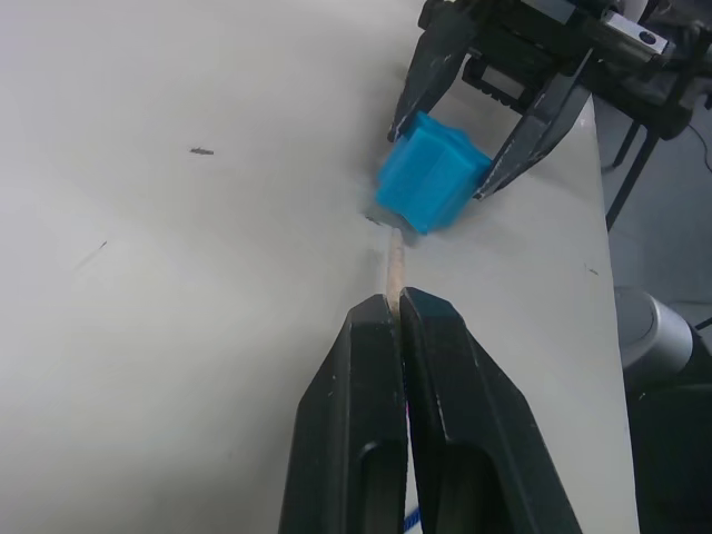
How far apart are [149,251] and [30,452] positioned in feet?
0.18

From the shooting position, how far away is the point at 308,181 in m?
0.16

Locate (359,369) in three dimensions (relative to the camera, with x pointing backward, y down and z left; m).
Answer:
(-0.066, 0.016, -0.001)

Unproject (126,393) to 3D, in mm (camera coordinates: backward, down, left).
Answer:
(-99, 30, 51)

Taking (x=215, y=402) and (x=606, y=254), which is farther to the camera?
(x=606, y=254)

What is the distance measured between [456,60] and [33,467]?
17.7cm

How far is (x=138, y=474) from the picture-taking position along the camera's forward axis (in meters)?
0.09

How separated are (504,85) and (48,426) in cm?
19.6

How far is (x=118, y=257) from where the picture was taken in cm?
11.8

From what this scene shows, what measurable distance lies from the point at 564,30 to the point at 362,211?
102 millimetres

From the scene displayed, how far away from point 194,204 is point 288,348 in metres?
0.06

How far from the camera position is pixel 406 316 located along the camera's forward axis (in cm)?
8.6

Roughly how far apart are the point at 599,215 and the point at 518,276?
74mm

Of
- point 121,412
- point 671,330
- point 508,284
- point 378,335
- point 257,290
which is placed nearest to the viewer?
point 378,335

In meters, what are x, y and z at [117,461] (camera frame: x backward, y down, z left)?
(-0.092, 0.042, 0.050)

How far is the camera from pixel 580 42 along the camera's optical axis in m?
0.16

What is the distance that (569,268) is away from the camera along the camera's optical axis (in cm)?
18.0

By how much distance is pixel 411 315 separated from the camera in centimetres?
8.3

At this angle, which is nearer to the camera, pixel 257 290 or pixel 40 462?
pixel 40 462

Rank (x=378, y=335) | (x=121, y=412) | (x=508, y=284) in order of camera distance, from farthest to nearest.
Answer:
1. (x=508, y=284)
2. (x=121, y=412)
3. (x=378, y=335)

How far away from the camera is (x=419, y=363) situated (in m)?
0.07

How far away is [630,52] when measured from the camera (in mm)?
160

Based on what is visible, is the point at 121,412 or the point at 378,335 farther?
the point at 121,412
